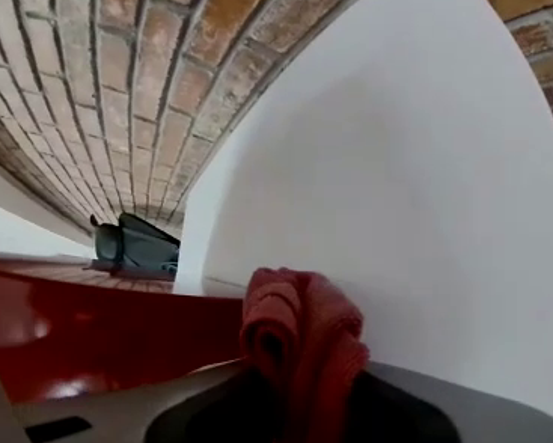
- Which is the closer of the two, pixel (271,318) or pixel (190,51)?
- Pixel (271,318)
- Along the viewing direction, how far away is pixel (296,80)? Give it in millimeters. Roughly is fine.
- Approx. 246 millimeters
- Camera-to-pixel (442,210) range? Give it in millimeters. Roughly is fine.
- Approx. 92 millimeters
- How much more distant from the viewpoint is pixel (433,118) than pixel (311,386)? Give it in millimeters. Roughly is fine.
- Approx. 29 millimeters
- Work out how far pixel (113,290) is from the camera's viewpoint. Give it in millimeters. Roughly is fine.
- Approx. 92 millimeters
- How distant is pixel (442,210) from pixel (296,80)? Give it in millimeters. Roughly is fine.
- Approx. 229 millimeters
